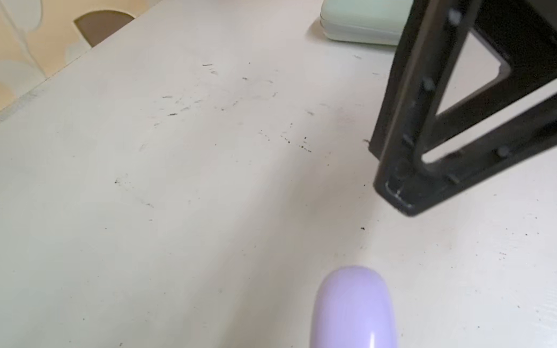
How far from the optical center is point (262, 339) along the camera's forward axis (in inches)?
9.36

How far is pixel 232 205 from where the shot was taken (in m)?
0.323

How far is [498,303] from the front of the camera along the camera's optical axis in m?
0.211

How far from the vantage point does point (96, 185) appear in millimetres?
377

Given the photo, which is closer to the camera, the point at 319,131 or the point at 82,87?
the point at 319,131

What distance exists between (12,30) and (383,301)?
0.604m

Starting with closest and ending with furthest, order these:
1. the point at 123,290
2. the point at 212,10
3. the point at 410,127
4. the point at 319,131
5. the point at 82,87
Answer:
the point at 410,127, the point at 123,290, the point at 319,131, the point at 82,87, the point at 212,10

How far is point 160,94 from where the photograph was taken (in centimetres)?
46.7

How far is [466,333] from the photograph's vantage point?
0.204 metres

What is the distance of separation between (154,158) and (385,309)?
0.340 meters

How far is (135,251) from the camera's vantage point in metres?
0.311

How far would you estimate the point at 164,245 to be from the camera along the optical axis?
1.014ft

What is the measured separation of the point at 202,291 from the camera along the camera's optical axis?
272mm

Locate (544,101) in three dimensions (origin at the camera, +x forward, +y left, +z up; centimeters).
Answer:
(8.1, -6.9, 1.8)

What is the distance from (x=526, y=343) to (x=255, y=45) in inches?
17.81

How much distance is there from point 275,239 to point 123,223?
5.32 inches

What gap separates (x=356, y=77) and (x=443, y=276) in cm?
25.5

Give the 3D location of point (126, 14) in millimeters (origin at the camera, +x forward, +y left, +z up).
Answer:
(666, 240, 246)

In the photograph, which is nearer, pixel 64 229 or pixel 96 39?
pixel 64 229

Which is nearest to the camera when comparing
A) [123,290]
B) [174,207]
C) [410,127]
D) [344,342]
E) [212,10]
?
[344,342]

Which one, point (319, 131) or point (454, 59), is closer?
point (454, 59)

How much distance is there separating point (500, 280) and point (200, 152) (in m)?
0.289

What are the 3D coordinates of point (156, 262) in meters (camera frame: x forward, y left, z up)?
(0.300, 0.089, -0.064)
